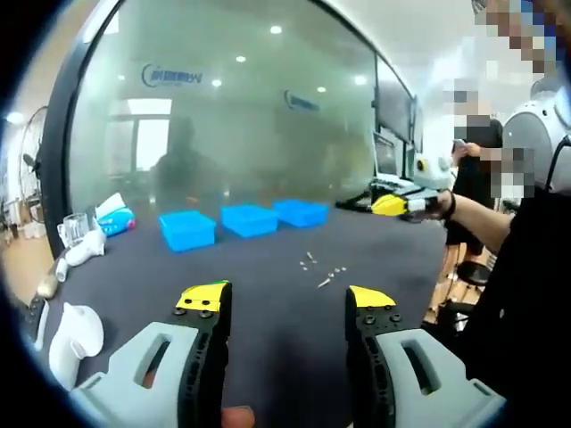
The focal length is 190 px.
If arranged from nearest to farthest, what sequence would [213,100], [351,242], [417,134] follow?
[351,242], [213,100], [417,134]

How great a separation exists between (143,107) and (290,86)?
0.668m

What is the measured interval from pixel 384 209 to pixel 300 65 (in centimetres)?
91.0

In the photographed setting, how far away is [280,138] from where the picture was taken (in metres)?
0.821

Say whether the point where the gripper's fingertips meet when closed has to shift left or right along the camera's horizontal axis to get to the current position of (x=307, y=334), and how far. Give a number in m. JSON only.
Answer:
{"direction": "right", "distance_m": 0.021}

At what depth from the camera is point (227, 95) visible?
2.033ft

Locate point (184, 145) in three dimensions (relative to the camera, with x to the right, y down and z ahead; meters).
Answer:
(-0.377, -0.220, 0.565)

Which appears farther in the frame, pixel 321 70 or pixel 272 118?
pixel 321 70

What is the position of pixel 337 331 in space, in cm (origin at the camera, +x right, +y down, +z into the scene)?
(5.4, 14.4, 18.3)

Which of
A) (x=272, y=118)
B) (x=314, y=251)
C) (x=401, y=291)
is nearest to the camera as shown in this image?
(x=401, y=291)

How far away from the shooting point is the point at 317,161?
0.995 metres

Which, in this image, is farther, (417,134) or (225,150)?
(417,134)

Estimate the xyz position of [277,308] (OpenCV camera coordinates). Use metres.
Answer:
(-0.019, 0.133, 0.226)

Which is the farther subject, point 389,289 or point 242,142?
point 242,142

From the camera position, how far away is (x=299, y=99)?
838 mm

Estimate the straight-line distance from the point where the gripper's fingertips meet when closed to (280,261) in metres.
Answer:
0.243

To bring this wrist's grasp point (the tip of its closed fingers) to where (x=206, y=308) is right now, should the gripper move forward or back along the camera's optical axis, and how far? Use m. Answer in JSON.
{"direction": "back", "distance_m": 0.053}

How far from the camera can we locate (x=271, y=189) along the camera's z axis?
845 millimetres

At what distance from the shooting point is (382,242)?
464 mm

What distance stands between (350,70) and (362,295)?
1447 millimetres

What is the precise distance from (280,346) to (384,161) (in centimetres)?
100.8

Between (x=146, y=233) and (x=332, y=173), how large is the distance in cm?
97.8

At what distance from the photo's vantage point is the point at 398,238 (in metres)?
0.496

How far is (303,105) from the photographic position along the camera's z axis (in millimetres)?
864

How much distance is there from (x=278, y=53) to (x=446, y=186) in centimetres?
91.1

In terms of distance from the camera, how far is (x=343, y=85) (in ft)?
3.356

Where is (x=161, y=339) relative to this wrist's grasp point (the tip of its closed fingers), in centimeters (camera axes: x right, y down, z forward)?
(-4.7, 0.0, -7.8)
